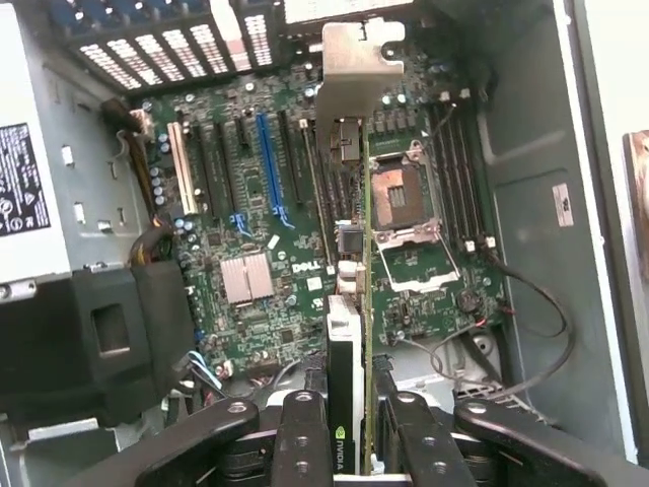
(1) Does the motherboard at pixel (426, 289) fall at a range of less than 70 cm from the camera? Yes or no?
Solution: Yes.
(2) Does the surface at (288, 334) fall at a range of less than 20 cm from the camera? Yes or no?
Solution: No.
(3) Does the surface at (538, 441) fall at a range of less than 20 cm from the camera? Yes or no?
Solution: Yes.
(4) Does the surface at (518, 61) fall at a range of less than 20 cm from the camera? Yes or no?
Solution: No.
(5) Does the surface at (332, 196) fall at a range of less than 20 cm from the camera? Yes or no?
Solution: No.
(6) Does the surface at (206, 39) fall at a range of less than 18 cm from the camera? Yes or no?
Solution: No.
